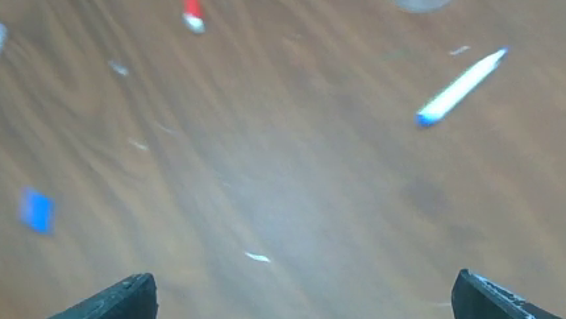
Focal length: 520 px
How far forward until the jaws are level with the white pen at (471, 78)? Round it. 0.32 meters
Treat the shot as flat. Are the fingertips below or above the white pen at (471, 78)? below
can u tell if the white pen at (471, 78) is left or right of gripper right
